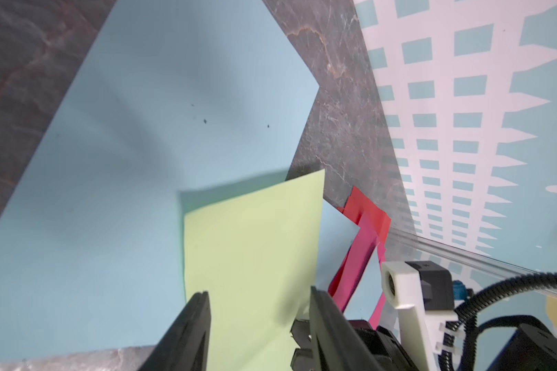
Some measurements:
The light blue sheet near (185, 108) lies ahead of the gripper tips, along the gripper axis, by 6.6 cm.
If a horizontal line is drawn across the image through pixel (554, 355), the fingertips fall above it.
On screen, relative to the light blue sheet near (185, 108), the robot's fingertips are lower.
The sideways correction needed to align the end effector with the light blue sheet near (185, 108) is 3.9 cm left.
